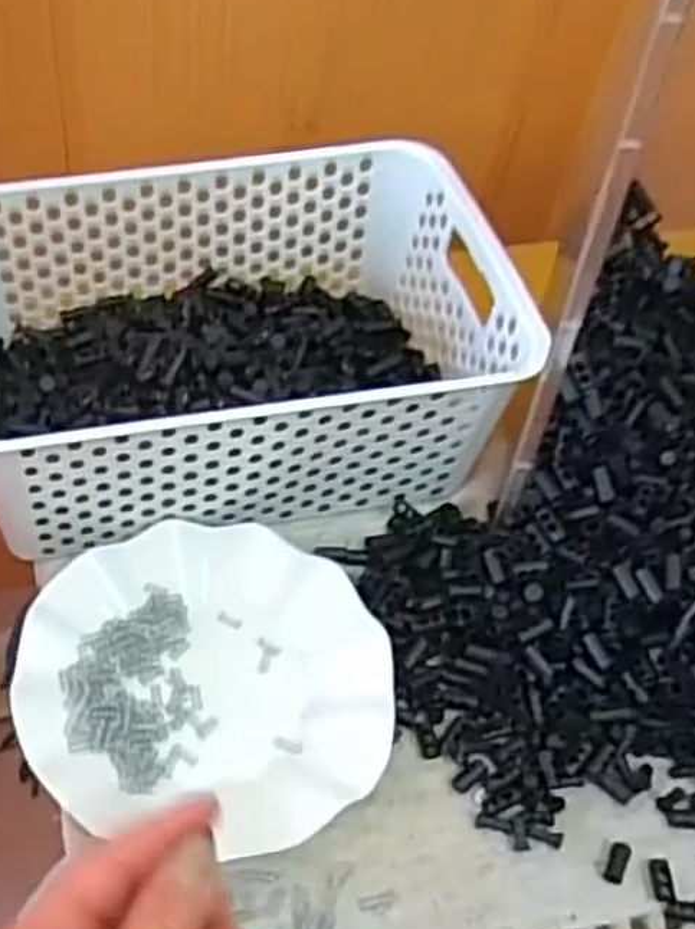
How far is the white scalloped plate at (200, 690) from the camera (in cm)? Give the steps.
Opposite edges: (9, 690), (394, 690)
Physical span ≈ 19.6 cm
Span in the image = 394 - 9 = 385 px
Focal length ≈ 960 px
Depth = focal length · physical span / span in the image = 960 · 19.6 / 385 = 48.9 cm
